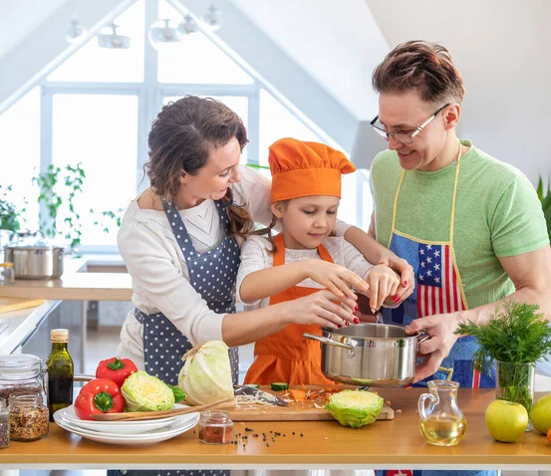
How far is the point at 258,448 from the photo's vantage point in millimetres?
1702

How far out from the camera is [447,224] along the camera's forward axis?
2261mm

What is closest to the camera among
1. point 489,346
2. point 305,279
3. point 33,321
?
point 489,346

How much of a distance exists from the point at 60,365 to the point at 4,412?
196mm

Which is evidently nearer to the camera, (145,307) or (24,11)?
(145,307)

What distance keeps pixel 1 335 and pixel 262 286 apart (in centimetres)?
154

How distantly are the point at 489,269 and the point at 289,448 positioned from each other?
87 centimetres

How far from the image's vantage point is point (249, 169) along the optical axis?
8.28 ft

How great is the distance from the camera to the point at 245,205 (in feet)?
8.04

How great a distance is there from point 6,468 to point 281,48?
8124 mm

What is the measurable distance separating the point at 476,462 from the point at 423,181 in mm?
899

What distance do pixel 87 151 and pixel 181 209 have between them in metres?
7.83

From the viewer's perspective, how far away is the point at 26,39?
29.7ft

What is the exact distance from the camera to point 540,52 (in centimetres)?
467

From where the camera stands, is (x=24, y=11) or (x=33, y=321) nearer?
(x=33, y=321)

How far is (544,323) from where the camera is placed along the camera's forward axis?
1.85 metres

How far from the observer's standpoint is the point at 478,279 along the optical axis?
7.44 ft

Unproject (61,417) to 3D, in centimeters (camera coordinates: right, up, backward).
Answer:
(-47, -39, -175)

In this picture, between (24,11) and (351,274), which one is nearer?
(351,274)

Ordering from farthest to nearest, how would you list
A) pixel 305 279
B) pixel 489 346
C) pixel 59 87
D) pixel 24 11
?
pixel 59 87 > pixel 24 11 > pixel 305 279 > pixel 489 346

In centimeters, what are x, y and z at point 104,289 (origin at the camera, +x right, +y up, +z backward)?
(-94, -28, -444)

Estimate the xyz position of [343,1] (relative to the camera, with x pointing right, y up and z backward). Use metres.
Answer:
(0.49, 1.71, -5.80)

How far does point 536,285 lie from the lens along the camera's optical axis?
211 cm
